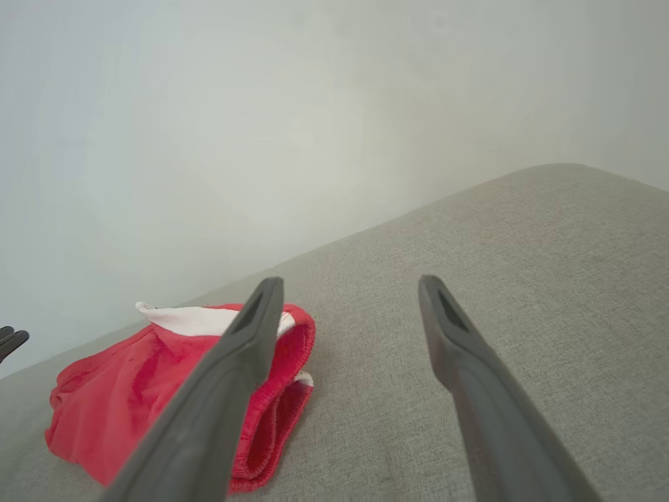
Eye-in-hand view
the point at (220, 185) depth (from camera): 55.5 centimeters
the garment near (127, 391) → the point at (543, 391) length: 27.4 centimeters
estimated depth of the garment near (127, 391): 25.3 centimeters
